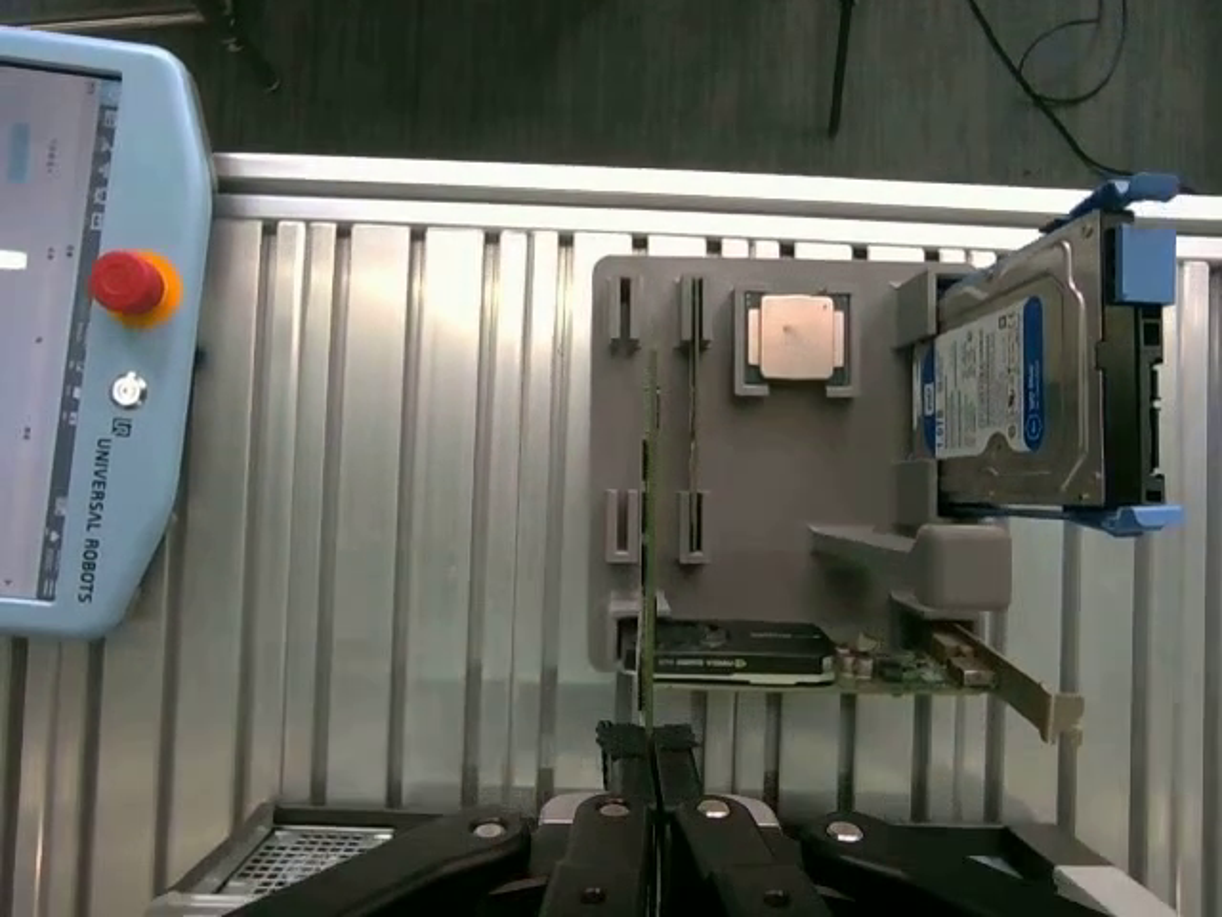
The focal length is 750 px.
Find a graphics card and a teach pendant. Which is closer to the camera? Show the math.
Graphics card: pixel (749, 656), depth ≈ 31.7 cm
Teach pendant: pixel (77, 325), depth ≈ 36.5 cm
Depths: 31.7 < 36.5
Answer: graphics card
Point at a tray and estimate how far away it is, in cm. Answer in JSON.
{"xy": [766, 516], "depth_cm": 39.2}
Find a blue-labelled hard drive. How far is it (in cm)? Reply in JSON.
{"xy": [1012, 384], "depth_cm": 29.8}
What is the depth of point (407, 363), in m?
0.399
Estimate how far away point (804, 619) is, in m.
0.390
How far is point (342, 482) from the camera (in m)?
0.395
